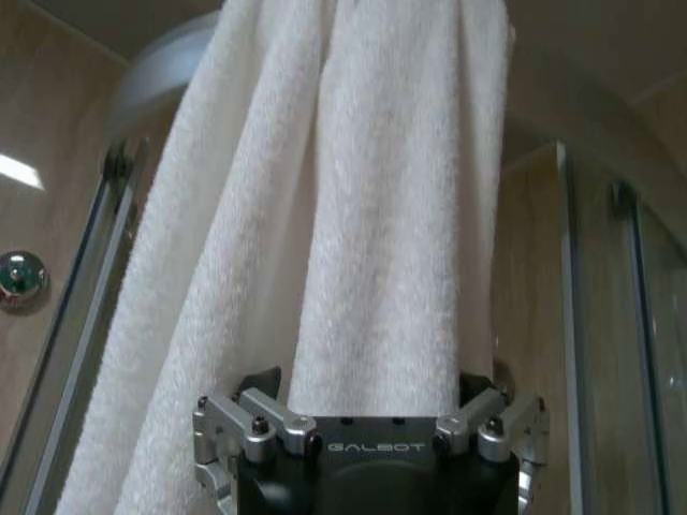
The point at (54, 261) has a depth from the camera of 73.6 cm.
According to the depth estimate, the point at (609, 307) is 33.5 cm from the camera.
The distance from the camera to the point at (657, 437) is 29.7 cm.
